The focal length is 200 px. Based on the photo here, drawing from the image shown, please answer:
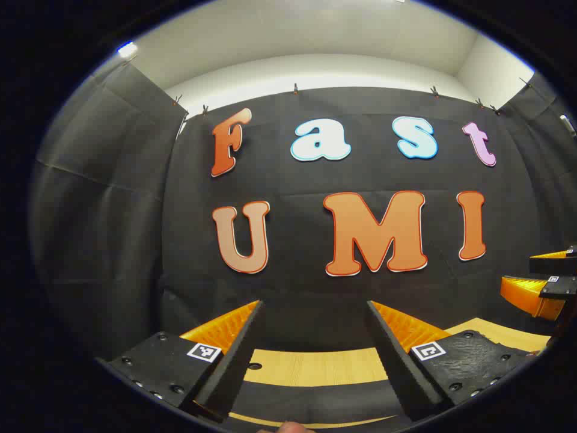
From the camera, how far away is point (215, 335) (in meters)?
0.084

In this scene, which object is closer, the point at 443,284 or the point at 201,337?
the point at 201,337

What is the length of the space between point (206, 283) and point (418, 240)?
3.067 feet

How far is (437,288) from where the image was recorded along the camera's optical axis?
448 mm

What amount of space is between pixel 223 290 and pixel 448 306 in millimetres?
915

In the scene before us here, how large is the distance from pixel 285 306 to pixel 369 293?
33.8 cm

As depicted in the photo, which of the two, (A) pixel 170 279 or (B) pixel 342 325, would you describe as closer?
(B) pixel 342 325

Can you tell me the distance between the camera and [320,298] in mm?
660

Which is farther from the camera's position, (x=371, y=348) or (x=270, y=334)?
(x=270, y=334)

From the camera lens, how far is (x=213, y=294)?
2.660ft

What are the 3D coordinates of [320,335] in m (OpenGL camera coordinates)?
(0.109, -0.537, -0.624)

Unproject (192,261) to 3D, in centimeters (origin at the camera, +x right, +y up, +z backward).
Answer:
(-50.0, -25.5, -87.3)

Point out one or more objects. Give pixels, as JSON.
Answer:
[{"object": "dark cloth", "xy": [314, 402]}, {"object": "wooden table", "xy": [314, 368]}]

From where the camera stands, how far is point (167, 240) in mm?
937

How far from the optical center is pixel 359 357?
465 mm

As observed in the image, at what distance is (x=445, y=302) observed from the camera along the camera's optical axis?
16.36 inches

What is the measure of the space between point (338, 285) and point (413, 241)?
1.060ft

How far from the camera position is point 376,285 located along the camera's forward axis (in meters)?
0.585
